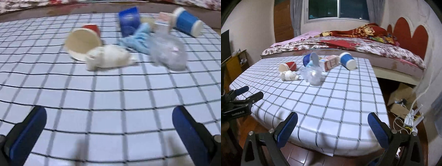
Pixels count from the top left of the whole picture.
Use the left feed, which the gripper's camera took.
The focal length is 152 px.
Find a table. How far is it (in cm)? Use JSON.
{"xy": [112, 104], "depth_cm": 21.1}
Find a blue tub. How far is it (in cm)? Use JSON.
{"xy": [129, 20], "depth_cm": 33.0}
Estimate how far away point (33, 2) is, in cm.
58.2
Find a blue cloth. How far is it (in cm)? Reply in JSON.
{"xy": [138, 40], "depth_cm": 31.8}
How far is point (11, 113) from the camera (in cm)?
19.1
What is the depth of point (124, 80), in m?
0.253
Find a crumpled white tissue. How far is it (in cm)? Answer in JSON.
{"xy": [109, 57], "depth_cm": 26.2}
